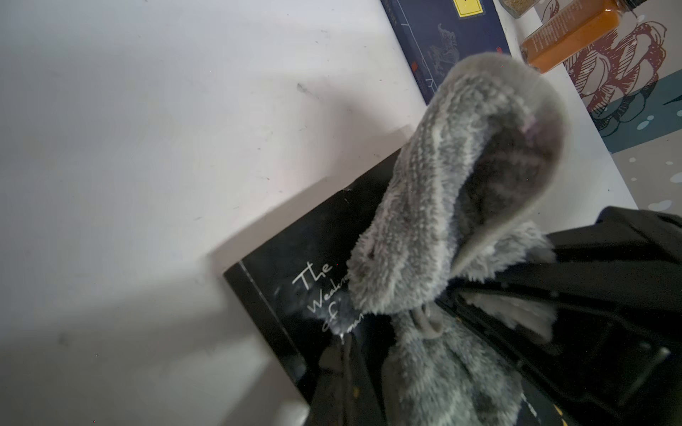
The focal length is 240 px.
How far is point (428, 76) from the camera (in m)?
0.20
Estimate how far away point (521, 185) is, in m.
0.07
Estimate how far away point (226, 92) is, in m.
0.11
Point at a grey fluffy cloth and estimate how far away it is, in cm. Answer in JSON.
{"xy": [479, 158], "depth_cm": 8.1}
